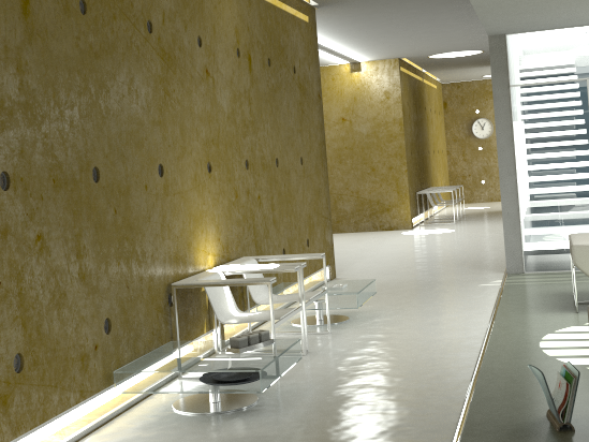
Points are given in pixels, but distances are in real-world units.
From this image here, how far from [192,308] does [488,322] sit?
100 inches

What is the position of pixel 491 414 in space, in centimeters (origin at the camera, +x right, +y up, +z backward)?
(106, -103, -524)

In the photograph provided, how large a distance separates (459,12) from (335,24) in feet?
5.53

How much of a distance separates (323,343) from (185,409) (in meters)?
2.01

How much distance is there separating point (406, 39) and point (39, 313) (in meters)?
11.5

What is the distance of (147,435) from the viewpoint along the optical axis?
5275mm

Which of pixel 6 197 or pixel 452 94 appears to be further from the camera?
pixel 452 94

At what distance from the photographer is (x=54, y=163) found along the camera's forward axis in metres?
5.10

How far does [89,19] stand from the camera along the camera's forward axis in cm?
560

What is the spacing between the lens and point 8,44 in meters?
4.70

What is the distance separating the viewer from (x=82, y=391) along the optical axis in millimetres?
5293

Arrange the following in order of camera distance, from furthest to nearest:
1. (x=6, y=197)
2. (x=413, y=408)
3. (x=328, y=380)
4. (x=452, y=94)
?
(x=452, y=94) > (x=328, y=380) > (x=413, y=408) > (x=6, y=197)

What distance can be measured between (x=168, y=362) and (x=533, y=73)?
6557 millimetres

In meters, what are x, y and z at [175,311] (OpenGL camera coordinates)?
(-0.82, -0.62, -6.55)

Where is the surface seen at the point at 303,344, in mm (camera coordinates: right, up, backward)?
(61, -917, -7144)

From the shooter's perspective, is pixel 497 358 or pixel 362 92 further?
pixel 362 92

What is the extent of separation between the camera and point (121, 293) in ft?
19.2

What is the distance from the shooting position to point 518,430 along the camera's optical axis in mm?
4913

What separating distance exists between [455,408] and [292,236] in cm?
461

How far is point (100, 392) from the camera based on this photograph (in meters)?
5.55

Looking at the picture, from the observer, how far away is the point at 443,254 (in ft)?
44.1

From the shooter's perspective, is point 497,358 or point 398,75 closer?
point 497,358

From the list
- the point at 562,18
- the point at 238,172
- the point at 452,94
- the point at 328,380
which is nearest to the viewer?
the point at 328,380
